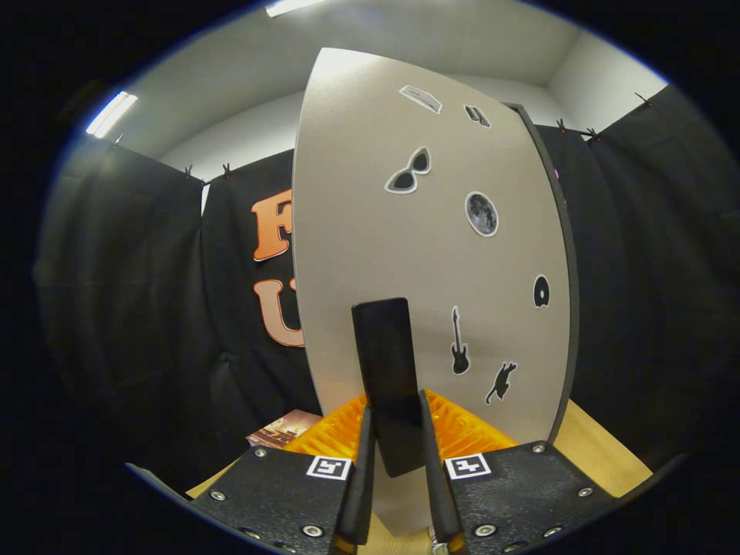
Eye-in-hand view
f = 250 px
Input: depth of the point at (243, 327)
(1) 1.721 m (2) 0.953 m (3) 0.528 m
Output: 2
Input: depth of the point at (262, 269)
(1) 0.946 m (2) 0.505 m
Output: 1
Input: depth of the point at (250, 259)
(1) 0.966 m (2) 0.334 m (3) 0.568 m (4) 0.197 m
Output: 1
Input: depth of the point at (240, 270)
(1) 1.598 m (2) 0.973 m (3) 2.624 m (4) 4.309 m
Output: 2
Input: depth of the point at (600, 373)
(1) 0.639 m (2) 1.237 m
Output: 1
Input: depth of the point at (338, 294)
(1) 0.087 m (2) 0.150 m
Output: 2
